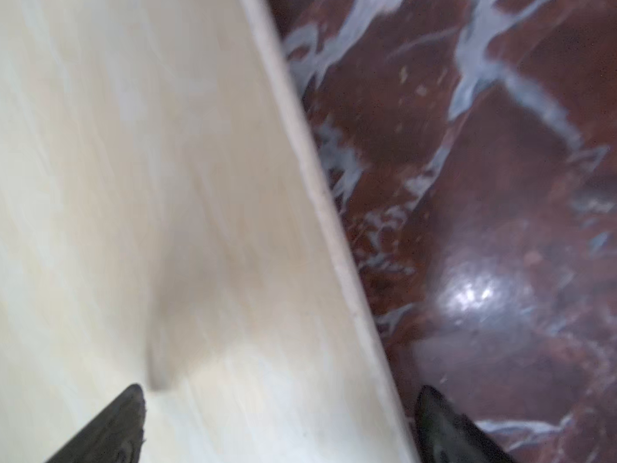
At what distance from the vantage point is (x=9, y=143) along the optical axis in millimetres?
94

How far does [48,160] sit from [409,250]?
130 mm

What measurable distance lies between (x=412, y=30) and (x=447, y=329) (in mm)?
93

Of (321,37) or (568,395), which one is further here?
(568,395)

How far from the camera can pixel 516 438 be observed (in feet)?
0.403

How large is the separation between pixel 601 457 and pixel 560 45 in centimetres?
13.3

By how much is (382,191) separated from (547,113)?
47 millimetres

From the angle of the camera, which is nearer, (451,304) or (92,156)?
(92,156)

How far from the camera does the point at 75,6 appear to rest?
8.1 cm

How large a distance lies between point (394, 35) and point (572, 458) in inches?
6.07

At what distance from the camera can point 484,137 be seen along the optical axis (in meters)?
0.093

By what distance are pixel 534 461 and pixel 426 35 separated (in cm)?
15.0

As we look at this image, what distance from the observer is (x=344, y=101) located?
95mm

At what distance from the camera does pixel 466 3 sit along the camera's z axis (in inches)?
3.29

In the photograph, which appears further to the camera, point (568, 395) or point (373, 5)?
point (568, 395)

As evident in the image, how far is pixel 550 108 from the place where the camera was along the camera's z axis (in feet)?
0.290

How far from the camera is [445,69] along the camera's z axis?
0.089 m

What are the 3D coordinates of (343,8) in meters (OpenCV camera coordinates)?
(0.010, -0.061, 0.088)

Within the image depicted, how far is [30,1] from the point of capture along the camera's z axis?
82mm

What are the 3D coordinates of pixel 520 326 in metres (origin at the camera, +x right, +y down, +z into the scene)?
(0.072, 0.030, 0.109)

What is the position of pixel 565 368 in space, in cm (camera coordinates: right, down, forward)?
(8.7, 4.4, 11.1)
